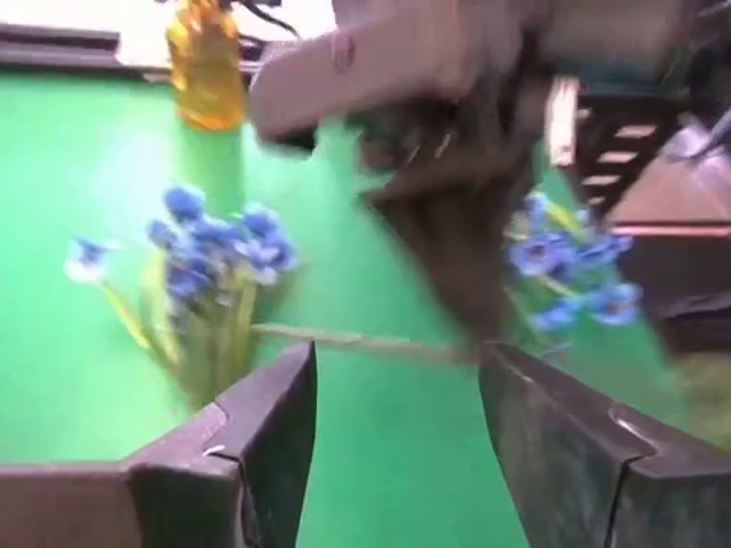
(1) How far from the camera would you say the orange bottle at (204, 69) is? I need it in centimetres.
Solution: 42.6cm
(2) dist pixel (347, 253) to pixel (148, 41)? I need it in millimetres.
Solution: 326mm
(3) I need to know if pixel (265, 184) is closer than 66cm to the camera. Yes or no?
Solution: Yes
